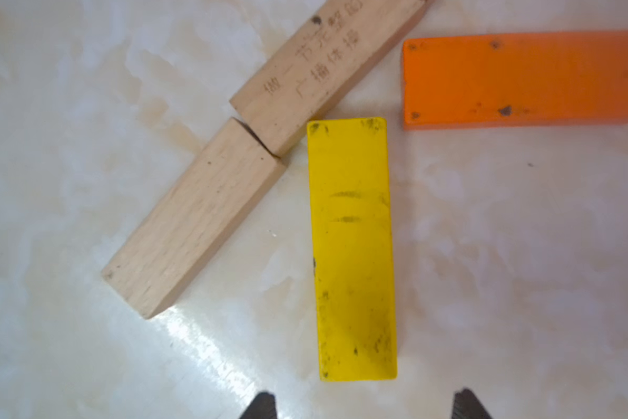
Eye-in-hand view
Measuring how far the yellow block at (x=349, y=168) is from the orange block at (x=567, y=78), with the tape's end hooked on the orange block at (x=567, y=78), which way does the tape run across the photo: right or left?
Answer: left
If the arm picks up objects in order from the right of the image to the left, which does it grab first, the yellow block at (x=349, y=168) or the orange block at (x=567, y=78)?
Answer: the orange block
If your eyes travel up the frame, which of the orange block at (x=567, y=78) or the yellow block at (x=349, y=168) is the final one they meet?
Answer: the orange block
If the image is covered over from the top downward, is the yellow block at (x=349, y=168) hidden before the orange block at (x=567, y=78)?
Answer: no
